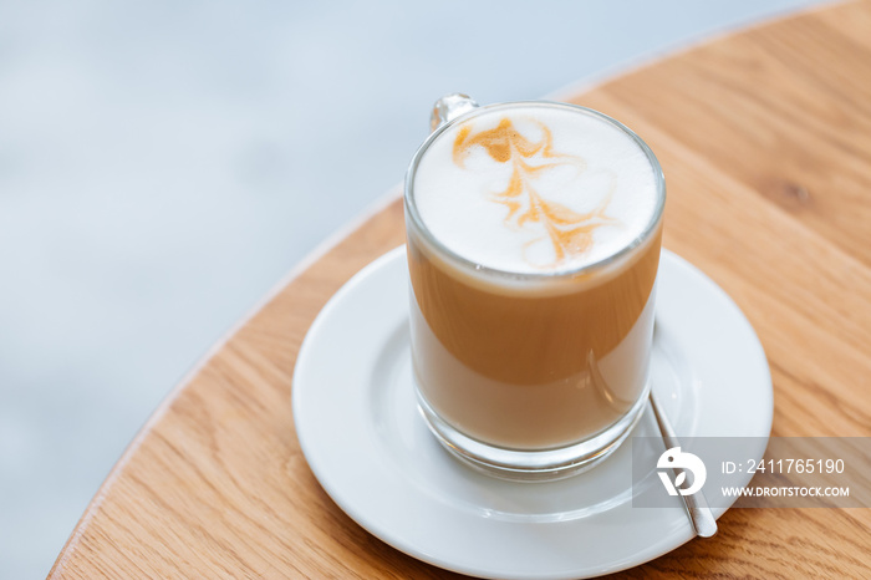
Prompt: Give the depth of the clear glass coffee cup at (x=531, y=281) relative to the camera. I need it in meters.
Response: 0.410 m, roughly.

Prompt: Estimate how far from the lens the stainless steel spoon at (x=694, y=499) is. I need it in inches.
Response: Depth: 17.5 in.

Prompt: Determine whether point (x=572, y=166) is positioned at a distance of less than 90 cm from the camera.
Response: yes

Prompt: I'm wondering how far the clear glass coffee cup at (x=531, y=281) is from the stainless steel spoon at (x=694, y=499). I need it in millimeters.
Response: Around 94 mm.

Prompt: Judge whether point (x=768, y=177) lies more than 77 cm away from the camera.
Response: no

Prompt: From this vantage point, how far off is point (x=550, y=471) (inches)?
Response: 18.2 in.

